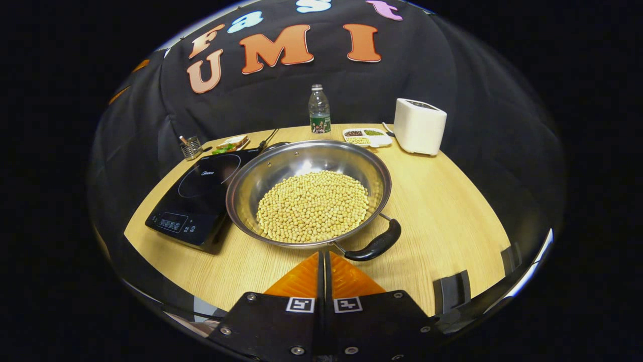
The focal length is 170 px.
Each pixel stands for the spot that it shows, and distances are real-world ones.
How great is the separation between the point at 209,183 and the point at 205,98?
0.73 m

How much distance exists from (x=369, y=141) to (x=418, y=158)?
0.538 ft

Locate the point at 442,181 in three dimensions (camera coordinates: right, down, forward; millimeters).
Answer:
(282, -8, 300)

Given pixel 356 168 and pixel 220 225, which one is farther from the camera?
pixel 356 168

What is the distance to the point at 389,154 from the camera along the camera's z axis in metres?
0.43

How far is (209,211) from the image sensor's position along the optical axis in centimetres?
23.0

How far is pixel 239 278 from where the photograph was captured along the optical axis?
0.17 meters

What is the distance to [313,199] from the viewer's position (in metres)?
0.28

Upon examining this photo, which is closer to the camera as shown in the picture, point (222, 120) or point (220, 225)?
point (220, 225)

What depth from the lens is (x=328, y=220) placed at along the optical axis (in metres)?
0.24

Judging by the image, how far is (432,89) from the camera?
1.685 ft

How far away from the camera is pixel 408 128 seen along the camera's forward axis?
1.231ft

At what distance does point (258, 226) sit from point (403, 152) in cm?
43.6

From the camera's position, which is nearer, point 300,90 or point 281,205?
point 281,205

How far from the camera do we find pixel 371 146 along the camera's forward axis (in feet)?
1.46

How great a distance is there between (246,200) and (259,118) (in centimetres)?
65.9

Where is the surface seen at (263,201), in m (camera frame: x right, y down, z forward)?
(-0.109, 0.035, 0.288)

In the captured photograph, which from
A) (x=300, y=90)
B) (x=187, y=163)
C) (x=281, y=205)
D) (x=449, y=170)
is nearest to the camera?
(x=281, y=205)

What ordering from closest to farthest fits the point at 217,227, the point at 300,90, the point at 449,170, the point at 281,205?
the point at 217,227
the point at 281,205
the point at 449,170
the point at 300,90

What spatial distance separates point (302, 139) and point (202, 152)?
50.0 cm

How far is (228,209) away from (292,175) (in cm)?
17.4

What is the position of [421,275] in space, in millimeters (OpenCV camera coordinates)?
(132, 136, 149)

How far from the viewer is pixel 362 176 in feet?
0.97
